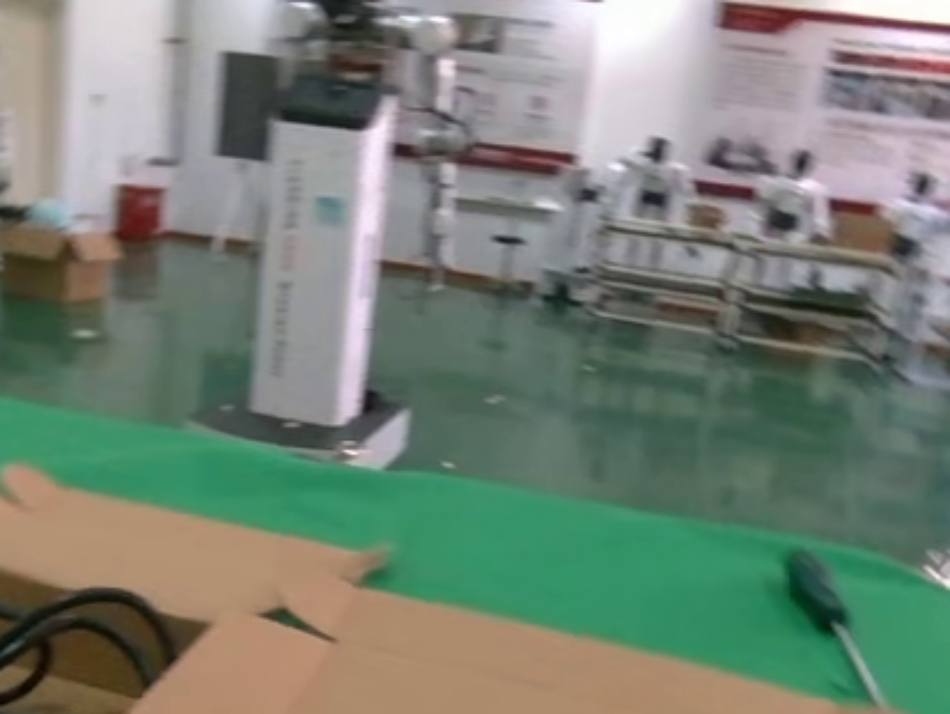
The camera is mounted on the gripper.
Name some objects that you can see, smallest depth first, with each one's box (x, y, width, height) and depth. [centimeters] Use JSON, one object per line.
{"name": "black screwdriver", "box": [785, 551, 103, 156], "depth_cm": 62.9}
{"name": "white robot", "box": [881, 172, 69, 170], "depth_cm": 569.6}
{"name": "brown cardboard box", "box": [833, 211, 60, 44], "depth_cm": 593.5}
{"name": "white robot", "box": [755, 149, 78, 138], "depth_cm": 596.7}
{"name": "white robot", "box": [608, 138, 87, 131], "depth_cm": 607.2}
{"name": "brown cardboard box", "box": [688, 204, 39, 26], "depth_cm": 612.9}
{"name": "white robot", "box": [551, 163, 73, 110], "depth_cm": 617.2}
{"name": "black stool", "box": [491, 234, 37, 58], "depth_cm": 636.3}
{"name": "red bin", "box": [117, 184, 48, 59], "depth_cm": 674.2}

